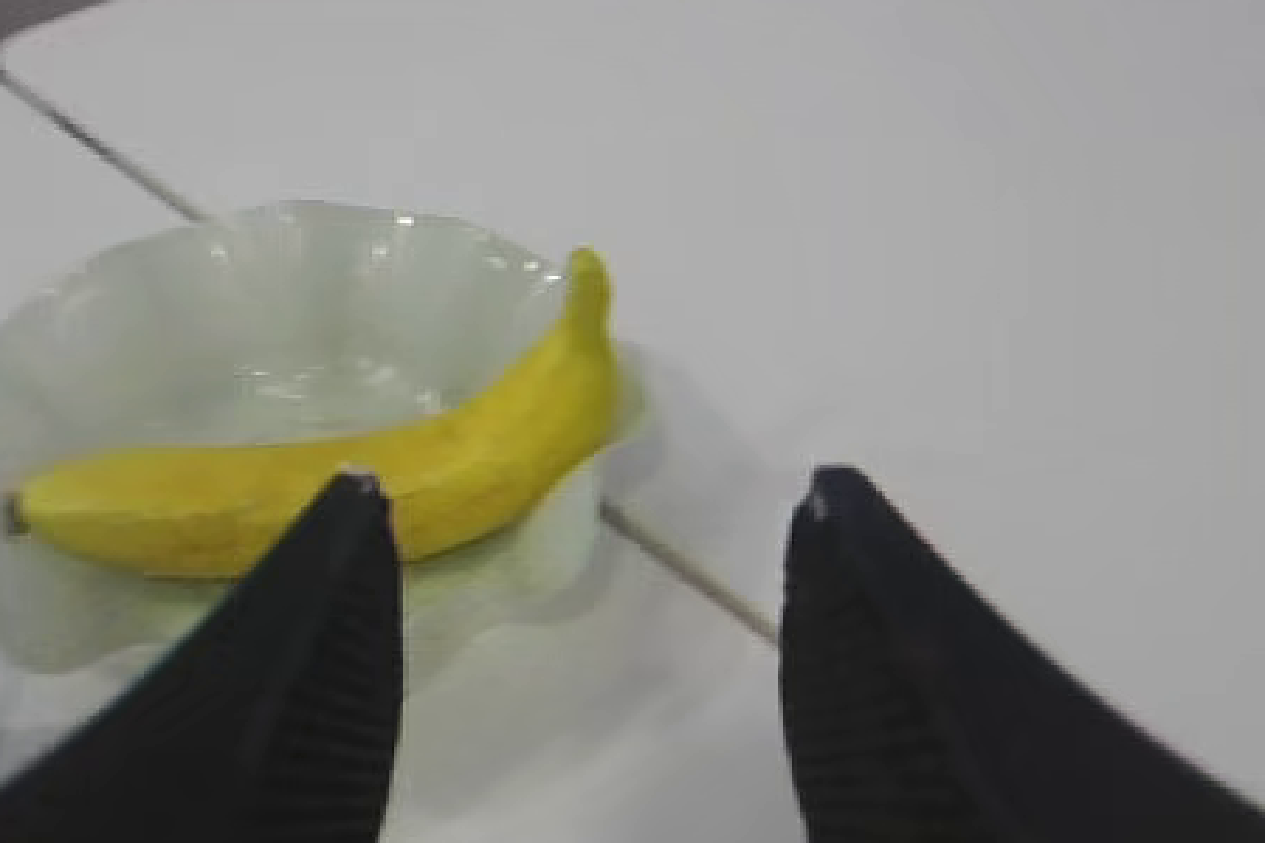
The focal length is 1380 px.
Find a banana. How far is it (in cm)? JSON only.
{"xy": [153, 511], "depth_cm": 42.1}
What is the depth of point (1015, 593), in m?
0.446
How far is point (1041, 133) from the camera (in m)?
0.678
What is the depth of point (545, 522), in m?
0.418
